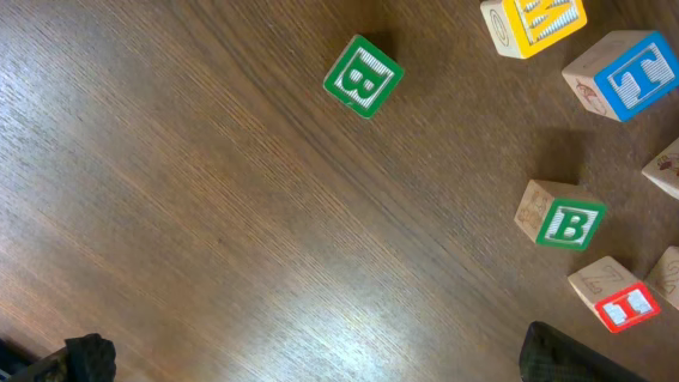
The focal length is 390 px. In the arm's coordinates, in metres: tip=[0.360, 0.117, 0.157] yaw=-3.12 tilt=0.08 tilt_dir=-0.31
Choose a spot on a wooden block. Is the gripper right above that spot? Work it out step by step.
Wooden block: at (625, 72)
Going straight down, the gripper lands at: (325, 161)
Offset right in the picture ≈ 0.141 m
Offset up in the picture ≈ 0.059 m
Picture right, in the arm's axes = (cos(yaw), sin(yaw)) = (cos(-3.12), sin(-3.12)) = (-1.000, -0.022)
Picture up, in the arm's axes = (-sin(yaw), cos(yaw)) = (0.022, -1.000)
Move = offset right · picture right + offset up · picture up = 0.141 · (-1.000, -0.022) + 0.059 · (0.022, -1.000) = (-0.140, -0.062) m
Goal = tip + move = (0.360, 0.117) + (-0.140, -0.062) = (0.220, 0.055) m
Length of the move = √((-0.140)² + (-0.062)²) = 0.153 m
Lined up (within 0.02 m)? 0.153 ≥ 0.02, so no
